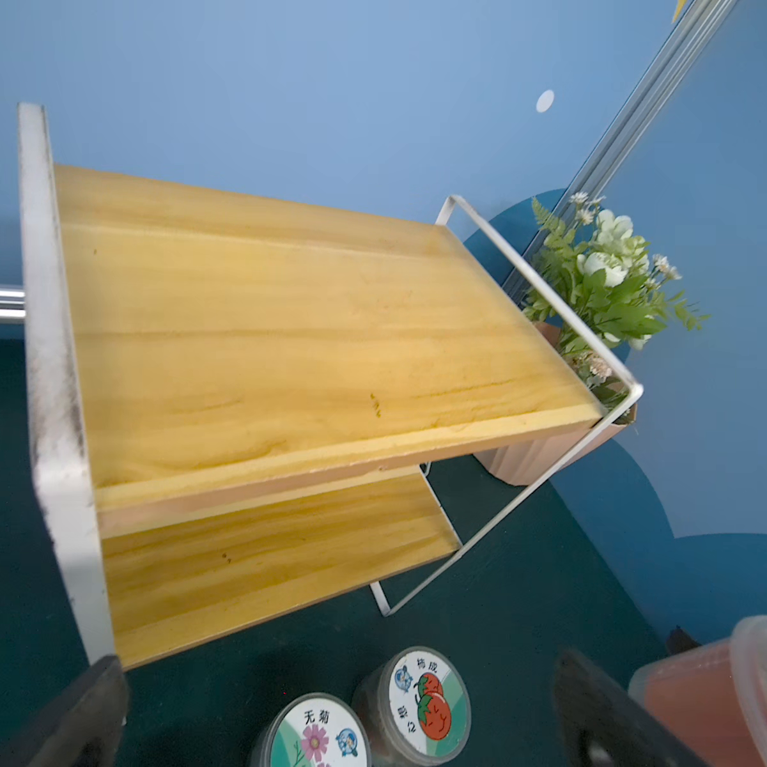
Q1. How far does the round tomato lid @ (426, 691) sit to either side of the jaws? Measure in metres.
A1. 0.074 metres to the right or so.

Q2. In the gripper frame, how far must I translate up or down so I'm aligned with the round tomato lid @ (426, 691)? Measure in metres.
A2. A correction of 0.278 metres down.

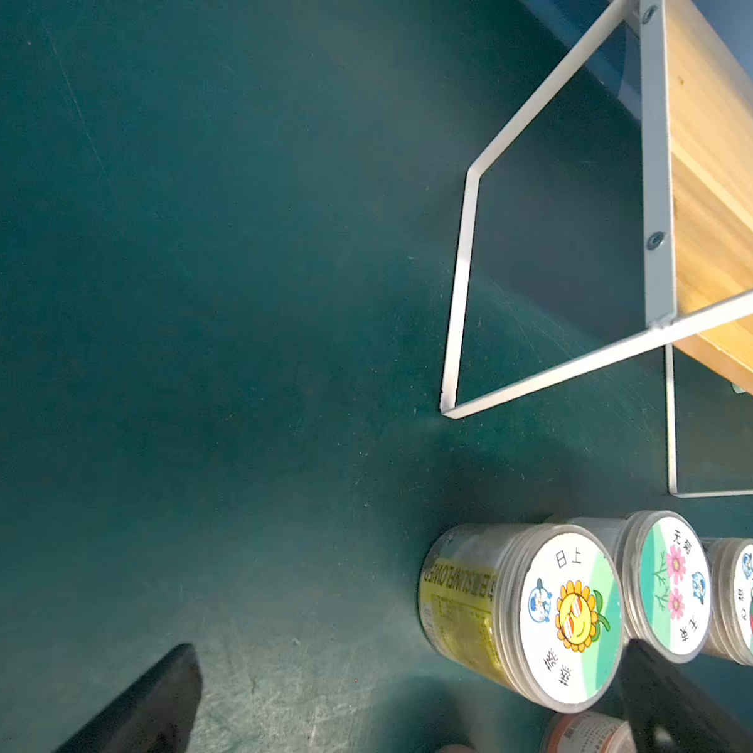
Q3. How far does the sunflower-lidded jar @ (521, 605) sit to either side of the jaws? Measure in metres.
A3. 0.049 metres to the right or so.

